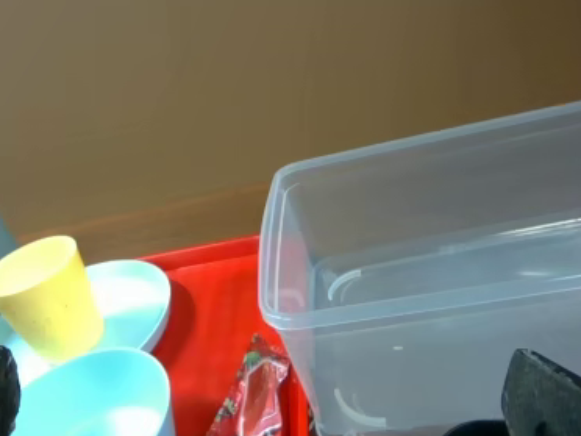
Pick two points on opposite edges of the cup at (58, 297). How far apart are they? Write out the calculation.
True size ≈ 6.5 cm
Endpoints: (6, 318), (90, 285)
Size in pixels = √((90 - 6)² + (318 - 285)²) = 90 px
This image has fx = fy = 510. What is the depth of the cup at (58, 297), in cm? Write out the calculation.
Depth = focal length × true size / size in pixels = 510 × 6.5 / 90 = 36.8 cm
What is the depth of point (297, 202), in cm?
38.7
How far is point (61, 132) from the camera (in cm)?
63.1
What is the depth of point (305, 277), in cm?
37.0
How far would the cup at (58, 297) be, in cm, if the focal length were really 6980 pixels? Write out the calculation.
Depth = focal length × true size / size in pixels = 6980 × 6.5 / 90 = 504.1 cm
